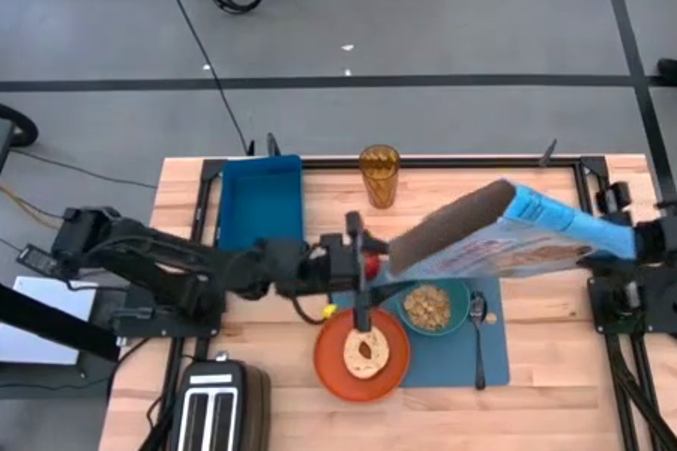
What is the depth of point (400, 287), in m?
0.712
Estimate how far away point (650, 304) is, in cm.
63.1
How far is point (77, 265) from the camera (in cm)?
69.1
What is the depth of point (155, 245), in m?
0.675
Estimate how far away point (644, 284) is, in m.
0.637
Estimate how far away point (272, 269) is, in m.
0.636
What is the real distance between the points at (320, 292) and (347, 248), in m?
0.098
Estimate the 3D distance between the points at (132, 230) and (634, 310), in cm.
70.1
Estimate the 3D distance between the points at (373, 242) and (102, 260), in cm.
38.6
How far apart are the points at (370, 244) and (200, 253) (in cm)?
24.9
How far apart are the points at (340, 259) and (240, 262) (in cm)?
17.0
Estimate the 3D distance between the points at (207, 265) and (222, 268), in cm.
2.1
